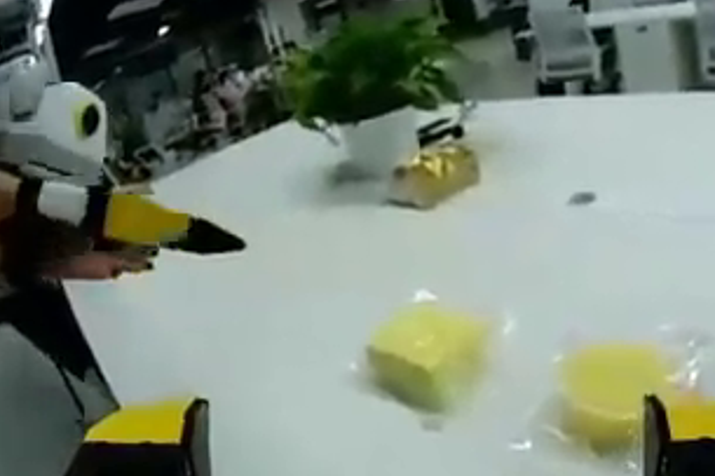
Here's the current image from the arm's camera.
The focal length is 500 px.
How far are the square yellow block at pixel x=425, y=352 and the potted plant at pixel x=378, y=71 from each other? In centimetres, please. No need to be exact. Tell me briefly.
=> I get 62 cm.
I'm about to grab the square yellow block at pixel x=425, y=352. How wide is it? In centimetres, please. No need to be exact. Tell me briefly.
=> roughly 10 cm
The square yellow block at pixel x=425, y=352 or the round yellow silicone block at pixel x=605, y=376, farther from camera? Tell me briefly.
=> That would be the square yellow block.
